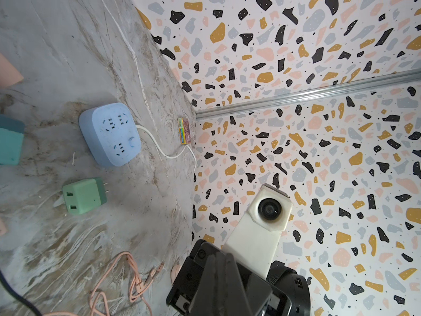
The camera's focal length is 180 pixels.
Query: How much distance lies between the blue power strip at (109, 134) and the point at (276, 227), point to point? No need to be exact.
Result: Close to 28 centimeters.
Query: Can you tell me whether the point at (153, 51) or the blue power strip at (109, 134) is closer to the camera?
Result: Going with the blue power strip at (109, 134).
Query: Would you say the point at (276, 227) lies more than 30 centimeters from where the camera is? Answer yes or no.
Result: no
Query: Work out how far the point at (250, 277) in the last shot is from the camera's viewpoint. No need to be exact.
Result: Its depth is about 14 centimeters.
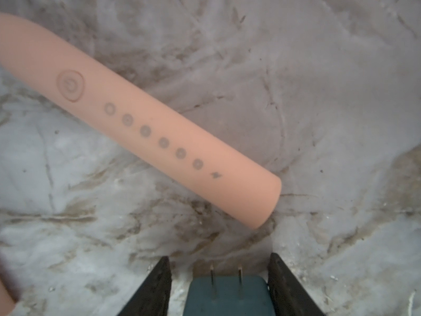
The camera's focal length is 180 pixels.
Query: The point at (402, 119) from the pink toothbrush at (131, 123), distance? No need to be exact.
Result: Looks like 12 centimeters.
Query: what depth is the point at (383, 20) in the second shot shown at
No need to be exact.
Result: About 8 centimeters from the camera.
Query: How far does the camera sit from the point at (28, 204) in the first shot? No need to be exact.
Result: The depth is 21 centimeters.
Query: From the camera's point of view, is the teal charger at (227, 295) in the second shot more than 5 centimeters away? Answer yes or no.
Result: yes
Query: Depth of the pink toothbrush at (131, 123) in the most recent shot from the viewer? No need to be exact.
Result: About 7 centimeters.
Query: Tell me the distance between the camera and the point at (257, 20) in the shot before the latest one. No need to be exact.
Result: Somewhere near 53 centimeters.
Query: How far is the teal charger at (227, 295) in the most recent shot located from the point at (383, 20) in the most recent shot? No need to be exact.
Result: About 13 centimeters apart.
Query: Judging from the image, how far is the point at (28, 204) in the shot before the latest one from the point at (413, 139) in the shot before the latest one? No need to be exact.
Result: 111 centimeters
